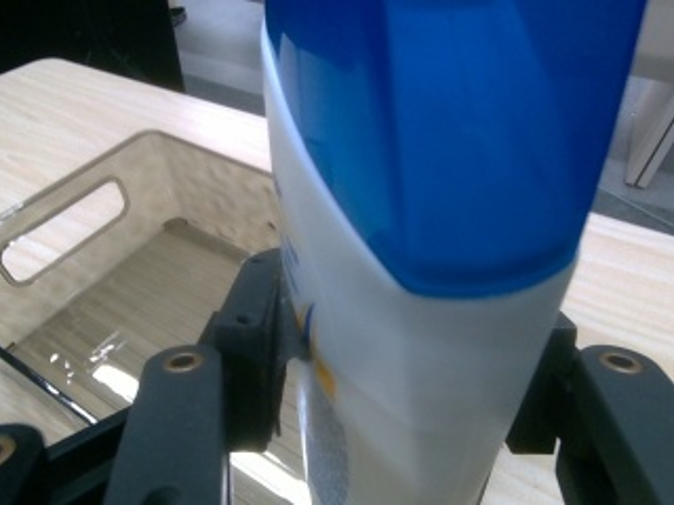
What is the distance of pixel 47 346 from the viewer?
0.880 feet

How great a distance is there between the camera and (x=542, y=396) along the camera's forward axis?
76 millimetres

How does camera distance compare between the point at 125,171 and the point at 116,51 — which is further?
the point at 116,51

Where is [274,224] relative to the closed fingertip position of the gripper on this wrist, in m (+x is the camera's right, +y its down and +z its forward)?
(-0.048, -0.025, 0.186)

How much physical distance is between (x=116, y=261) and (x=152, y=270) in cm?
2.6

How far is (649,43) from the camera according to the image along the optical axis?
120.2 centimetres

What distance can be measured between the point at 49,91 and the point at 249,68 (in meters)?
1.599

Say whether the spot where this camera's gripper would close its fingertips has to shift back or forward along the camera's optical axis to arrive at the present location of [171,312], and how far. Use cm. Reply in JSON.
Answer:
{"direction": "forward", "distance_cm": 17.5}

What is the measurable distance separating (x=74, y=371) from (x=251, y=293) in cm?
23.0

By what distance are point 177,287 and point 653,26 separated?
1405 mm

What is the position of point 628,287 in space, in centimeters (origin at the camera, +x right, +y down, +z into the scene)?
(19.6, 2.3, 30.9)

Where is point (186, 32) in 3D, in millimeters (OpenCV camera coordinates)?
(-741, -1084, 2229)

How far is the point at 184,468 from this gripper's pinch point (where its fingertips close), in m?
0.070

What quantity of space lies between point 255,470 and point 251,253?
5.81 inches

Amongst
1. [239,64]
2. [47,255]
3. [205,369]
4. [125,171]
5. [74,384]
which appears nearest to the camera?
[205,369]

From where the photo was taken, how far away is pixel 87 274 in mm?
295

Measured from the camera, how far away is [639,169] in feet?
4.648

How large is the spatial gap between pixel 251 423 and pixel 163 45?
1.437m

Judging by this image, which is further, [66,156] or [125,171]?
[66,156]

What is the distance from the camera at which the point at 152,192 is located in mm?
315

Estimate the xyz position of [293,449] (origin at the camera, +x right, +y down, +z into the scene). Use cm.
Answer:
(-2.2, 9.9, 23.0)

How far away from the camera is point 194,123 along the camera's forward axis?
1.471ft

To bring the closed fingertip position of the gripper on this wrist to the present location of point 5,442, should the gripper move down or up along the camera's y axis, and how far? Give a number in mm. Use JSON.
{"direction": "down", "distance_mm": 17}

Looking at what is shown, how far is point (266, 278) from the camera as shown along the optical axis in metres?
0.088

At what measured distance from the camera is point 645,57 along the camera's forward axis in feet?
4.021

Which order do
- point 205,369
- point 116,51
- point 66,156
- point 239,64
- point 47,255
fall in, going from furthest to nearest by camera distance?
point 239,64, point 116,51, point 66,156, point 47,255, point 205,369

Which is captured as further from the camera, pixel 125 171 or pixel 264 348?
pixel 125 171
